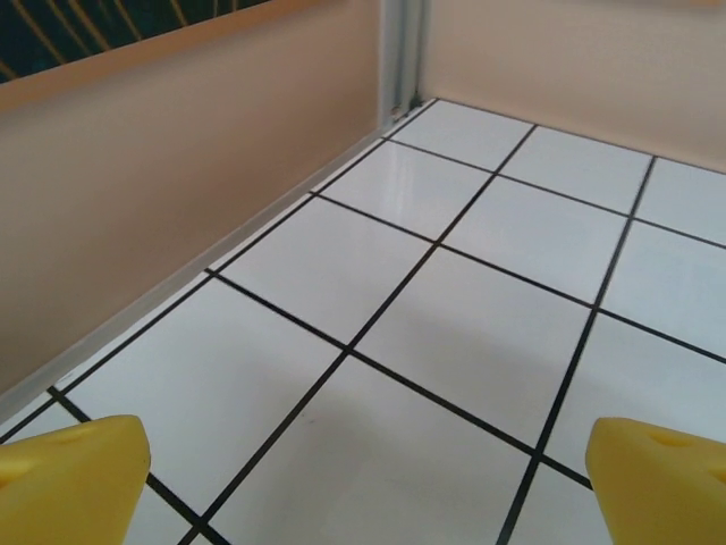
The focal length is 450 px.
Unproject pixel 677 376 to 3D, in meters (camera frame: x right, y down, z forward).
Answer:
(0.155, 0.050, 0.218)

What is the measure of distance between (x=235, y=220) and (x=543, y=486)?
271 mm

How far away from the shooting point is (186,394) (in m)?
0.21

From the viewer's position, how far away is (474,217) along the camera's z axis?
308mm

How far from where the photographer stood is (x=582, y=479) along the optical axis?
0.18 m

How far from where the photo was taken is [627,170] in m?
0.35

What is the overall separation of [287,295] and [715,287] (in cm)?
24.9

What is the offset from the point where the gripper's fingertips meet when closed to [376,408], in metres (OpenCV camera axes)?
(0.006, 0.027, 0.113)

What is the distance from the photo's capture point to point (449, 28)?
43.0cm

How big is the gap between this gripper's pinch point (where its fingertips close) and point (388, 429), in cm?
11.1

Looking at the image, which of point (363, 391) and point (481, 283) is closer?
point (363, 391)

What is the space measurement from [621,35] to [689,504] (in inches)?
15.85

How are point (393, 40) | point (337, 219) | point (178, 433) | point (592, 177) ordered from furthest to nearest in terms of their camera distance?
point (393, 40) → point (592, 177) → point (337, 219) → point (178, 433)

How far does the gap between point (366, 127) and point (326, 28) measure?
0.358 feet

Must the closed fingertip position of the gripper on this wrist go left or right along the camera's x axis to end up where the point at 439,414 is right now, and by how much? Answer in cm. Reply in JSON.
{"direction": "right", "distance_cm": 3.4}

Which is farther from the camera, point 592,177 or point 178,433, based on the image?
point 592,177

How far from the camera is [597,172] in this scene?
1.141 feet

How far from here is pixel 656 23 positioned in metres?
0.34

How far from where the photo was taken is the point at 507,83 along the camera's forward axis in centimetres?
42.7

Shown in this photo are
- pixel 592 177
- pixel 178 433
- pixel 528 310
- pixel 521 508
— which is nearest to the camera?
pixel 521 508

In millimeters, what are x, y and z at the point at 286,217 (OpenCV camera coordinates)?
(-51, -40, 309)

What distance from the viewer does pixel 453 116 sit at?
1.367 ft

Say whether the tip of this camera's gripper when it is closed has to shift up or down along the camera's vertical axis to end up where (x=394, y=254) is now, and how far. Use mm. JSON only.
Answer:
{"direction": "up", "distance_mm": 47}

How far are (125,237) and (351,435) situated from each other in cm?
18.3

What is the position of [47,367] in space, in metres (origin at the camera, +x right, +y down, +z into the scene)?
(-0.176, 0.052, 0.249)

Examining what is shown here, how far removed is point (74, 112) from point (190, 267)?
12.5 cm

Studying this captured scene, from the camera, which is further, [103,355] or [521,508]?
[103,355]
